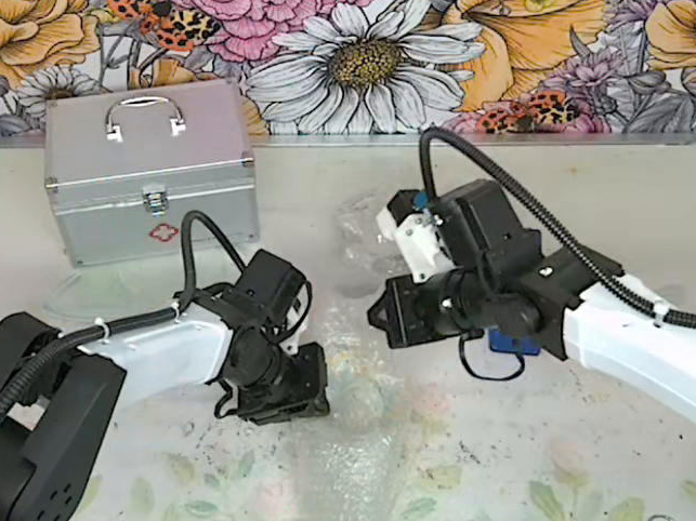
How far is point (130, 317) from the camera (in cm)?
60.7
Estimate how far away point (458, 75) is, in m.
1.189
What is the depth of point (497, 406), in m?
0.958
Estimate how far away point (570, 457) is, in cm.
91.8
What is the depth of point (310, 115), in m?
1.246
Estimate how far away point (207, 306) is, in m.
0.721
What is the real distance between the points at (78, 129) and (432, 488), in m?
0.600
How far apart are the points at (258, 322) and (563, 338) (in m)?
0.267
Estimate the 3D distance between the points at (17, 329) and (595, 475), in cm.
66.1
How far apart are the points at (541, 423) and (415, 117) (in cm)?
50.4
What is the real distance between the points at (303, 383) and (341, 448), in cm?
7.6
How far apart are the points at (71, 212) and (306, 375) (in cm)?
36.4
